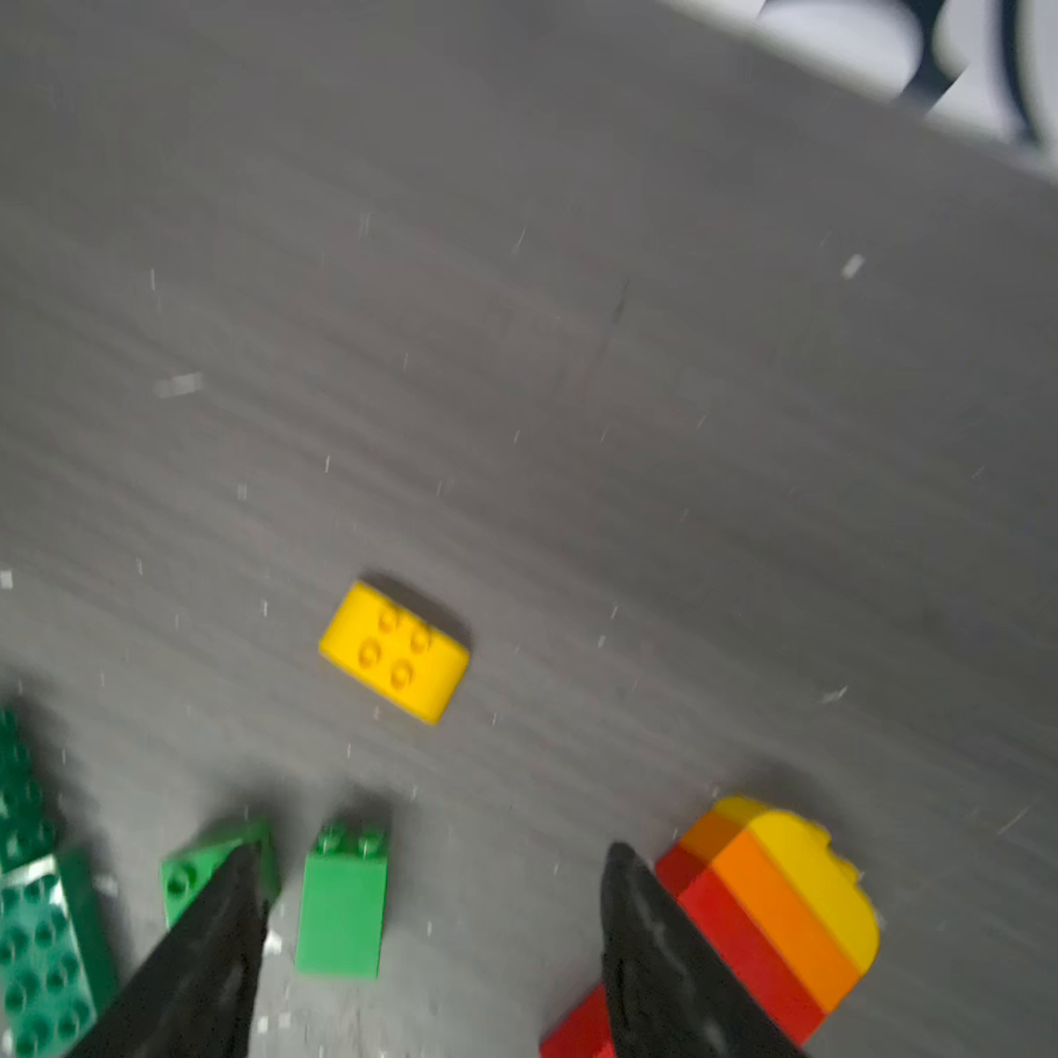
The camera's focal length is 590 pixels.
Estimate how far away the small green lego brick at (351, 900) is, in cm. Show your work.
Real size ≈ 3.0 cm
Opposite edges: (302, 896), (383, 904)
Size in pixels = √((383 - 302)² + (904 - 896)²) = 81 px
Distance = focal length · real size / size in pixels = 590 · 3.0 / 81 = 21.9 cm
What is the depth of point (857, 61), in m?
0.35
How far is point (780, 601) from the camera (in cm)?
28.0
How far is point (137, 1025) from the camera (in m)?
0.06
